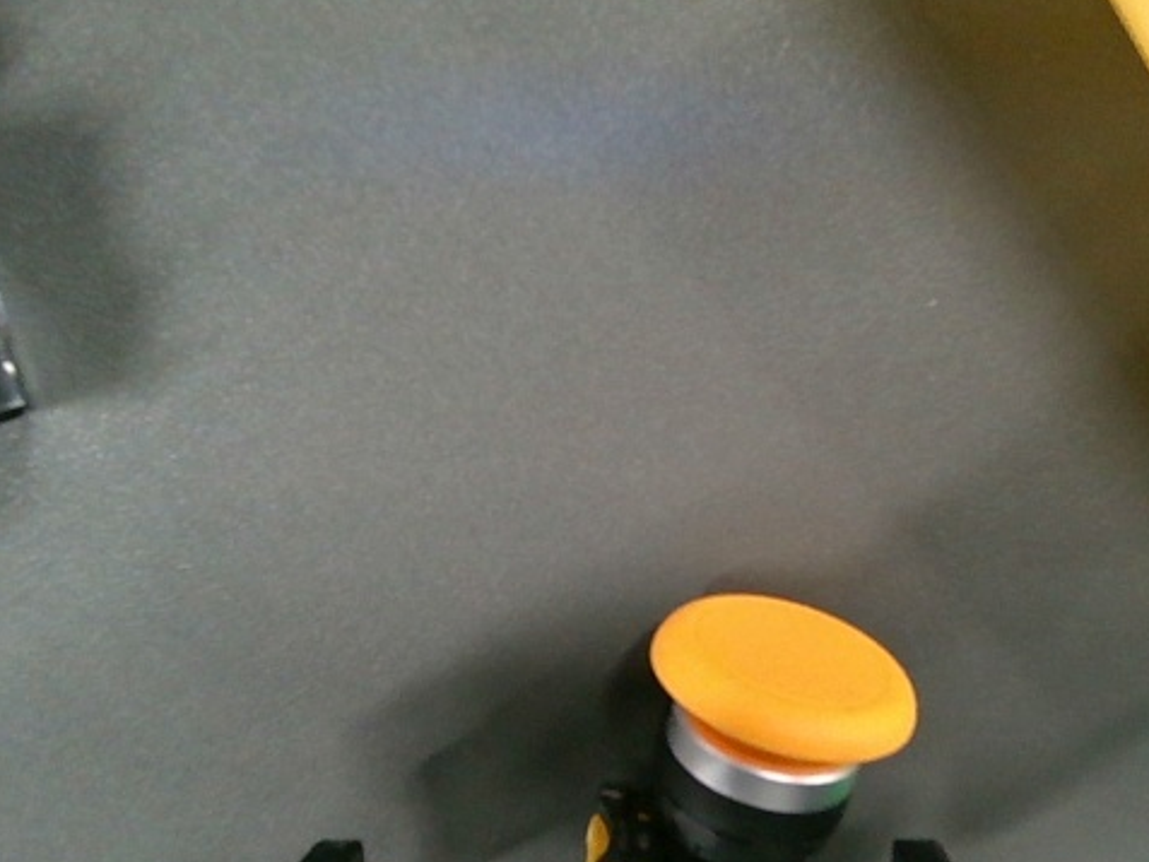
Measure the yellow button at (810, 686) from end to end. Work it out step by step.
Real size ~ 3.9 cm
Edge pixels: (655, 635), (913, 721)
Apparent size = sqrt((913 - 655)**2 + (721 - 635)**2) = 272 px
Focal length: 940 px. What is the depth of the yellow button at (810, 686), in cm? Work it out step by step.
Distance from the camera = focal length * real size / apparent size = 940 * 3.9 / 272 = 13.5 cm
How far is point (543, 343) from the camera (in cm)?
13.7
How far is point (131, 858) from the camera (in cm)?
15.8
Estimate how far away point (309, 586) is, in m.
0.145
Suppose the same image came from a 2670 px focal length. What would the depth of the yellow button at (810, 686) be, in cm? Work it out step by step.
Distance from the camera = focal length * real size / apparent size = 2670 * 3.9 / 272 = 38.3 cm
